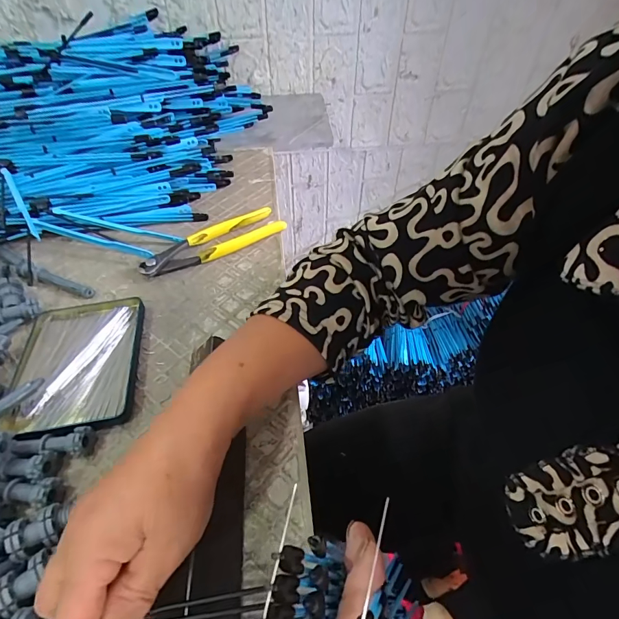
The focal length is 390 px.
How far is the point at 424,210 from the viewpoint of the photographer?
0.887ft

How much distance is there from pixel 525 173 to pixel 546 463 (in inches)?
6.48

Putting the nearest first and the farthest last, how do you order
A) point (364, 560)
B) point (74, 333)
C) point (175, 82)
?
1. point (364, 560)
2. point (74, 333)
3. point (175, 82)

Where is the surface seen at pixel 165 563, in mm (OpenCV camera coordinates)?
(-70, 124, 189)

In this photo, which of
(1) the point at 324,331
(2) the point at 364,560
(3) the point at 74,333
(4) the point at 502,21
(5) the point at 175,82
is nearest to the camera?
(2) the point at 364,560

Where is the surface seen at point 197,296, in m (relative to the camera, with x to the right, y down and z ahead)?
(-0.113, -0.014, 0.391)

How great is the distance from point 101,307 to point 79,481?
16.5 centimetres

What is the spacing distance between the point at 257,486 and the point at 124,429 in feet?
0.376

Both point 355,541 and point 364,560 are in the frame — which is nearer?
point 364,560

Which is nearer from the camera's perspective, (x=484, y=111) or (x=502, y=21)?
(x=502, y=21)

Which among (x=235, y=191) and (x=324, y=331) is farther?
(x=235, y=191)

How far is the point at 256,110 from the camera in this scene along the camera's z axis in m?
0.618

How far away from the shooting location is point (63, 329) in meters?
0.366

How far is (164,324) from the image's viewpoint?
0.366 metres

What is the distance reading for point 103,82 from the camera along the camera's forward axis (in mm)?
482

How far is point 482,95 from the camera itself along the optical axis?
2.375ft

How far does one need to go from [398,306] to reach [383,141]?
1.901 feet

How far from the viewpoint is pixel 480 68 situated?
696 mm

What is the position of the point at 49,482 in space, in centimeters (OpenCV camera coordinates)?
(-17.1, 11.4, 25.5)

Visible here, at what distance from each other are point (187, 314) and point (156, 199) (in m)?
0.168

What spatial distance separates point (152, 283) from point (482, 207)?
0.317m

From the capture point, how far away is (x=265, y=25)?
0.613 metres

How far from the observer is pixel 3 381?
329 mm
